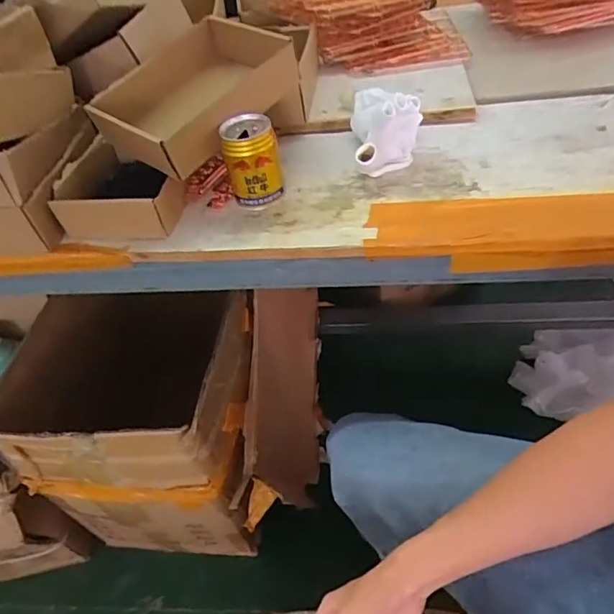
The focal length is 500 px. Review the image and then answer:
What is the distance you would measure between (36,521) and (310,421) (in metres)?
0.550

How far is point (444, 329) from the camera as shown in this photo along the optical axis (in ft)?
3.712

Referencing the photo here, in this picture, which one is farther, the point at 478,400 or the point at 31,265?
the point at 478,400

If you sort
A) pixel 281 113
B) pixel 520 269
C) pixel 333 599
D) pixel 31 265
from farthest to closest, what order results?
pixel 281 113 → pixel 31 265 → pixel 520 269 → pixel 333 599

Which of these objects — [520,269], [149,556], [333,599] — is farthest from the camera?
[149,556]

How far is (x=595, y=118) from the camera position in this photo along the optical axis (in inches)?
24.20

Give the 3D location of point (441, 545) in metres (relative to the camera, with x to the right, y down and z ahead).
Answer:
(0.117, 0.206, 0.429)

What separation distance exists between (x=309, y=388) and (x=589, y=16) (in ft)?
2.692

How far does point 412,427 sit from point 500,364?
0.683m

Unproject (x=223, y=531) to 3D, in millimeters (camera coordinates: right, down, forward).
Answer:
(-146, 394, 871)

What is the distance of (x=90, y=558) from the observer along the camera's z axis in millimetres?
995

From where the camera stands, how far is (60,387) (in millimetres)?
707

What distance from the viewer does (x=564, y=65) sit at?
2.500 ft

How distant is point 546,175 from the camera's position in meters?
0.557

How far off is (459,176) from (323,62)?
1.116 ft

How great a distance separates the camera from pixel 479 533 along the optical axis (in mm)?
416

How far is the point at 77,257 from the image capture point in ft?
1.929

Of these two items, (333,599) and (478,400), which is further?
(478,400)

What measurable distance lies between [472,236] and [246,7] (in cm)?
73.3

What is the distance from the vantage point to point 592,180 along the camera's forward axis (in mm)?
544

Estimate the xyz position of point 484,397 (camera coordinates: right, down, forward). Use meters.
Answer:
(0.376, 0.193, 1.055)

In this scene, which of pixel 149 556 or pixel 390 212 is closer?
pixel 390 212

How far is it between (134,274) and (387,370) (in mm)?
756
